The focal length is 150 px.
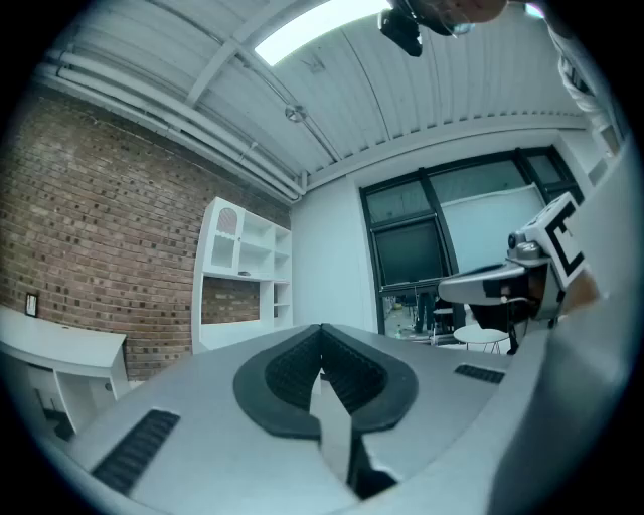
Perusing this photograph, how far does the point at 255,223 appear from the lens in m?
1.568

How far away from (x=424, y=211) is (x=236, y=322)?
7.875 feet

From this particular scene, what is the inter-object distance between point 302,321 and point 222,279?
106.8 centimetres

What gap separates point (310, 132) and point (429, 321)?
263.0 cm

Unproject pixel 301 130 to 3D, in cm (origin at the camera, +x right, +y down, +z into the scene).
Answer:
(-23.0, -147.5, 150.9)

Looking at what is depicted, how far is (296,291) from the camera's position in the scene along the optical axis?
1972 mm

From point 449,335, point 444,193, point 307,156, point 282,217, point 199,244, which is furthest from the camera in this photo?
point 282,217

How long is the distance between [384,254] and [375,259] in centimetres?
15.3

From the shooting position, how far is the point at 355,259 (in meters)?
1.685

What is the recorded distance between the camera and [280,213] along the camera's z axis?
222.6cm

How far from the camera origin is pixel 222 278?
1.322 metres

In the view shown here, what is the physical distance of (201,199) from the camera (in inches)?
48.70

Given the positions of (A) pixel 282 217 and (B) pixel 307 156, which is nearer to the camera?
(B) pixel 307 156

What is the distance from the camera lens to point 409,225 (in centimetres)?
173.5

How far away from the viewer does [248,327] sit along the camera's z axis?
133.9 cm

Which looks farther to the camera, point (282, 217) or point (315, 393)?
point (282, 217)

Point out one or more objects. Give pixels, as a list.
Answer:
- hutch (242,267)

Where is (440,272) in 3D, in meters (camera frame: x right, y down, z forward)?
(1.359, 0.208, 1.463)
